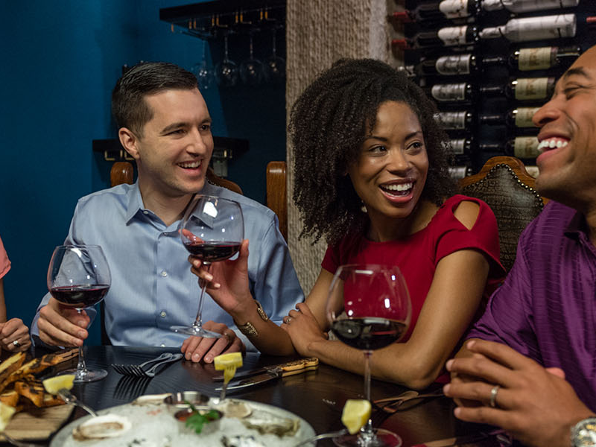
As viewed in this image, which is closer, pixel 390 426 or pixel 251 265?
pixel 390 426

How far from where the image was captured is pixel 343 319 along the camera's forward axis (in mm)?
1067

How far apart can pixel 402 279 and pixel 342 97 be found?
0.85 m

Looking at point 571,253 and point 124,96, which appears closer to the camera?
point 571,253

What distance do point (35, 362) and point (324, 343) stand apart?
2.04 feet

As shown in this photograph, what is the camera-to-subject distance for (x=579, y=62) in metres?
1.24

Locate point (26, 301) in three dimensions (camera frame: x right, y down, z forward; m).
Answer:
(-1.63, 0.47, 4.00)

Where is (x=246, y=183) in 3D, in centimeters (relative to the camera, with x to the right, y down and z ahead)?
(-33, -26, 432)

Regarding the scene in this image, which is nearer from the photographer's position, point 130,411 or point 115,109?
point 130,411

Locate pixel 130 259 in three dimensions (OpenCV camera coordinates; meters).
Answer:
(-0.54, 0.12, 2.15)

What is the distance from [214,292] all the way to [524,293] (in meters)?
0.69

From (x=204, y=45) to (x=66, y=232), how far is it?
146 centimetres

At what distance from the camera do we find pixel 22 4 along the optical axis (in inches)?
153

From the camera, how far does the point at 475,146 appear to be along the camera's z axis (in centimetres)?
331

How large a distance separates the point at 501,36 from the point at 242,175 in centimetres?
186

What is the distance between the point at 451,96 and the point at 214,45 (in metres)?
1.77

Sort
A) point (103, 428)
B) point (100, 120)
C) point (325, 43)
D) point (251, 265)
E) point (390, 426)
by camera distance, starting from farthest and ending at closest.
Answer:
point (100, 120), point (325, 43), point (251, 265), point (390, 426), point (103, 428)

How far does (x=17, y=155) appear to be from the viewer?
3.88 m

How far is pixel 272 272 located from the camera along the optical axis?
215cm

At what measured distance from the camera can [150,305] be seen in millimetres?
2079

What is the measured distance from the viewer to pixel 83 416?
1.11m

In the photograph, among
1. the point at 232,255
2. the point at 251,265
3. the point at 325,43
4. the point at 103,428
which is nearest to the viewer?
the point at 103,428

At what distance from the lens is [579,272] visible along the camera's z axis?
1.26m
